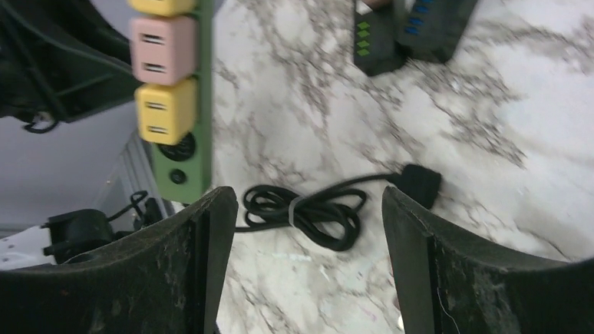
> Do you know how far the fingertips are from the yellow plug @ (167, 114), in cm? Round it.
Around 13 centimeters to the yellow plug @ (167, 114).
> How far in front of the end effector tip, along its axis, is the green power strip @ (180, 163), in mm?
About 104 millimeters.
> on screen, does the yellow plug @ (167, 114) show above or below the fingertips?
In the picture, the yellow plug @ (167, 114) is above the fingertips.
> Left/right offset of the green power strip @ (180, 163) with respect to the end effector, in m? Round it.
Just about 0.12 meters to the left.
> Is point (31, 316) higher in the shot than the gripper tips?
No.
